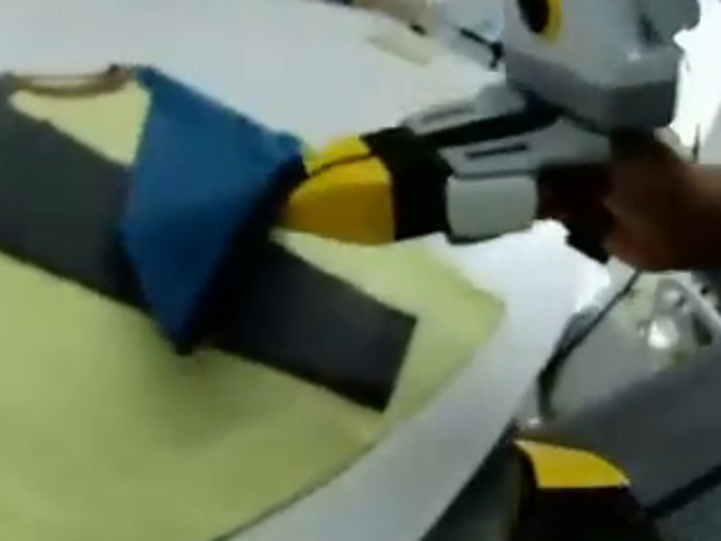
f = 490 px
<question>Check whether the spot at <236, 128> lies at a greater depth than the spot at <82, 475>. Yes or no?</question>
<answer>Yes.</answer>
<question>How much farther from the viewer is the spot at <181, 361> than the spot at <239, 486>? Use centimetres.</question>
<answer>Approximately 3.5 cm.</answer>
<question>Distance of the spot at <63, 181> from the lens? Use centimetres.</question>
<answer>Approximately 27.9 cm.</answer>
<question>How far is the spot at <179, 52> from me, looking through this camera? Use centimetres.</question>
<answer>Approximately 58.2 cm.</answer>
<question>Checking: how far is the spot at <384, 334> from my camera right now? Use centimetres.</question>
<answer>Approximately 30.9 cm.</answer>
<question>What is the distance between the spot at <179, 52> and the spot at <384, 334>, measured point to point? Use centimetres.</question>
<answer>Approximately 49.8 cm.</answer>
